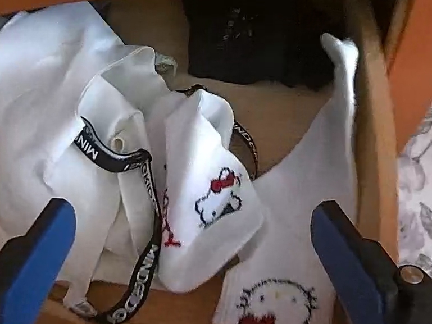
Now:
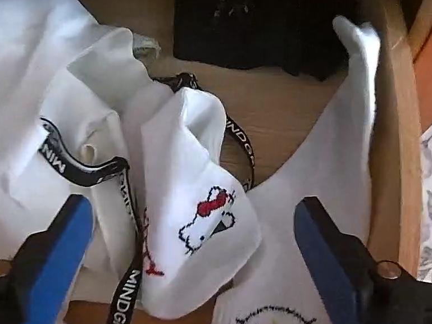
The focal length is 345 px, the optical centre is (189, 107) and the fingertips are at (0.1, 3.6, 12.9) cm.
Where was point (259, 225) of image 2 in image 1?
[262, 207]
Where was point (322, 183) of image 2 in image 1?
[316, 179]
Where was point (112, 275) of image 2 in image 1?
[133, 252]
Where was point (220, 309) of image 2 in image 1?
[228, 282]
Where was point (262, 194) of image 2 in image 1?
[264, 184]
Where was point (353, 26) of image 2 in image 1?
[336, 40]
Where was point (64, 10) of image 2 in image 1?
[96, 30]
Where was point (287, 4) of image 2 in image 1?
[285, 27]
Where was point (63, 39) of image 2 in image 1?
[96, 52]
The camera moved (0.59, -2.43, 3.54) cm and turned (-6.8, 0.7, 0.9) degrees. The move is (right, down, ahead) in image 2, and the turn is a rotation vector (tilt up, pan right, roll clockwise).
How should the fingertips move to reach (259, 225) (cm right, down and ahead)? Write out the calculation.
Same point in image 1: (262, 207)
Lens distortion: small
Corrected for the turn = (262, 207) rotated by (6.8, -0.7, -0.9) degrees = (257, 163)
Parallax in y = 163 - 225 = -62 px
Pixels from centre = 163 - 107 = 56 px
Depth = (focal length * move down - pixels from centre * move ahead) / parallax = (345 * (-2.43) - 56 * 3.54) / (-62) = (-838.35 - 198.24) / (-62) = -1036.59 / (-62) = 16.7 cm
Right of the camera: about 3.6 cm
Down from the camera: about 6.1 cm
From the fingertips = (right, down, depth) - fingertips = (3.6, 6.1, 16.7) - (0.1, 3.6, 12.9) = (3.5, 2.5, 3.8) cm
Between the fingers? no
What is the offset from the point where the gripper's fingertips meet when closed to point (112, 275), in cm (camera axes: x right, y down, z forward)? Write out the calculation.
Same point in image 1: (133, 252)
Lens distortion: too large to triangulate
Depth: about 16.9 cm
Right of the camera: about -4.2 cm
Down from the camera: about 9.2 cm
From the fingertips = (right, down, depth) - fingertips = (-4.2, 9.2, 16.9) - (0.1, 3.6, 12.9) = (-4.3, 5.6, 4.0) cm
Between the fingers? no
